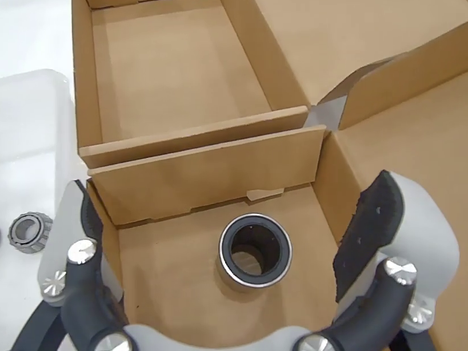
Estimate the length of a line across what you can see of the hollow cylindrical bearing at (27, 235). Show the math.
Physical size ≈ 3.6 cm
Opposite edges: (22, 251), (35, 212)
Size in pixels = √((35 − 22)² + (251 − 212)²) = 41 px
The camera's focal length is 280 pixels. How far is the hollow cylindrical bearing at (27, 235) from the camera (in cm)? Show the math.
Distance = focal length × physical size / size in pixels = 280 × 3.6 / 41 = 24.6 cm
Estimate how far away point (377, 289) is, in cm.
7.3
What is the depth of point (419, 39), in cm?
25.6
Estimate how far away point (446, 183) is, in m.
0.183
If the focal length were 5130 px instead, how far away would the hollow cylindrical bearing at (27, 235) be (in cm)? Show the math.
Distance = focal length × physical size / size in pixels = 5130 × 3.6 / 41 = 450.4 cm
